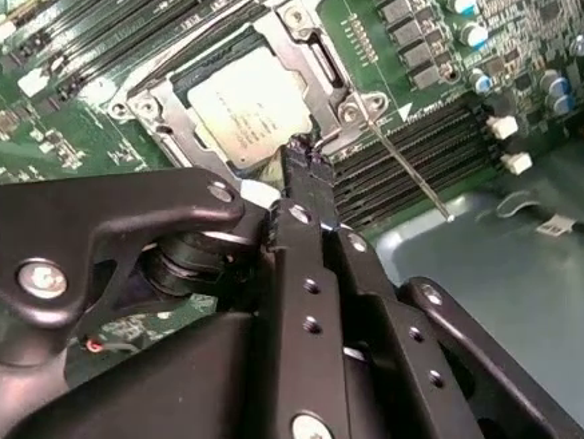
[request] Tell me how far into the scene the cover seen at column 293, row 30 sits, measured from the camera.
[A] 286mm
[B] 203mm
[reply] B
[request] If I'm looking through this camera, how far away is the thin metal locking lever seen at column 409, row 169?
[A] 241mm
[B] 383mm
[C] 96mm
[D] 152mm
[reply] A
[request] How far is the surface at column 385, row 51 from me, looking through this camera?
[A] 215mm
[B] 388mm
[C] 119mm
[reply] A
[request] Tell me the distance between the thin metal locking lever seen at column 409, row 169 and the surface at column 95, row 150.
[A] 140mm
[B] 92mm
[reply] A
